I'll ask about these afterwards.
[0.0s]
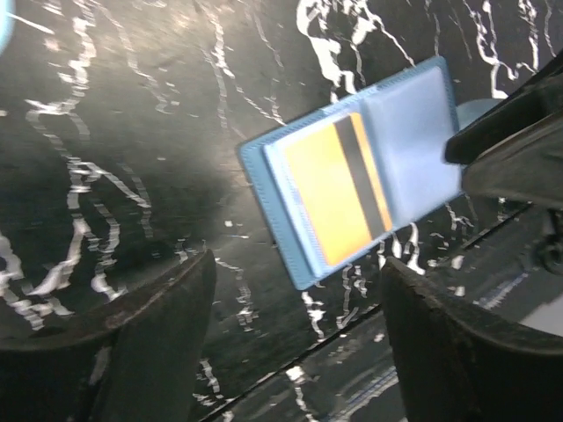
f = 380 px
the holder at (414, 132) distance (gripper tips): 15.3 cm
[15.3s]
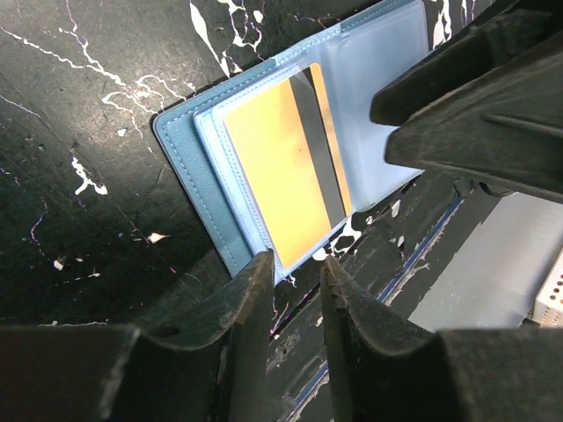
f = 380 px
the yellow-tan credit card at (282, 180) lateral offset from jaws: Left: 0.6 cm
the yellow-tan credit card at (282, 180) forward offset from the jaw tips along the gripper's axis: 4.5 cm
